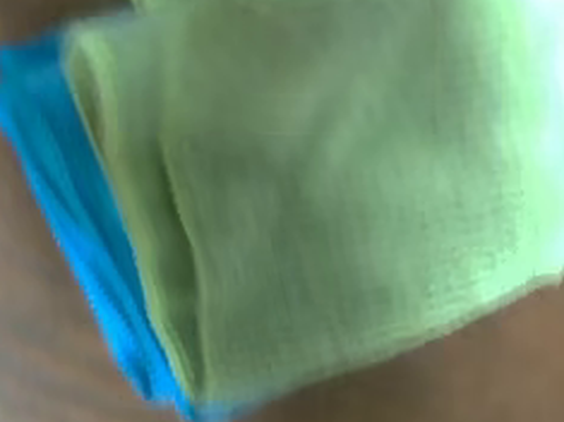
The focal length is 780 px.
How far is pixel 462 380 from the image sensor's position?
0.970 feet

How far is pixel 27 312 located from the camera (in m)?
0.241

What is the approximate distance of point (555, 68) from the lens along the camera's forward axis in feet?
0.790

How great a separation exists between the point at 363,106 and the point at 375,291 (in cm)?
5.1

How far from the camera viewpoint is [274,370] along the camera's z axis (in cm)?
20.6

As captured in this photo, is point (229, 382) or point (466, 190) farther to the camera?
point (466, 190)

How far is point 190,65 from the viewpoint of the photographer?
191 millimetres

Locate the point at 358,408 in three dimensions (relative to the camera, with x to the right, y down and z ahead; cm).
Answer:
(2.8, 7.2, 27.9)

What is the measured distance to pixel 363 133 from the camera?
212 millimetres

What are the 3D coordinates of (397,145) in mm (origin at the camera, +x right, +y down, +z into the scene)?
(32, -18, 218)

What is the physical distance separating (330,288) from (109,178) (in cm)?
6.5

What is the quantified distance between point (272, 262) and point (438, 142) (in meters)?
0.061

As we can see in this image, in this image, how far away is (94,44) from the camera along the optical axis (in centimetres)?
18.6

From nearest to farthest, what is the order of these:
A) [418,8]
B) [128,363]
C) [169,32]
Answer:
[169,32], [418,8], [128,363]

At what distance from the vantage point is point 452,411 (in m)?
0.293

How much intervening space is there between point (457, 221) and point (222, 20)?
0.294 feet

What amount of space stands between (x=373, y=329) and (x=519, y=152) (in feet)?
0.231

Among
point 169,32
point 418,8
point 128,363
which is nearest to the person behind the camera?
point 169,32

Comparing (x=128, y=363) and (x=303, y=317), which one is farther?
(x=128, y=363)

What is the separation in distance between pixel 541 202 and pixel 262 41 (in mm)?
104

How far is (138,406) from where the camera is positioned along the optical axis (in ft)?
0.824

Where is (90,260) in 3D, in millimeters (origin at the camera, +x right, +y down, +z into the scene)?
(-57, 15, 231)
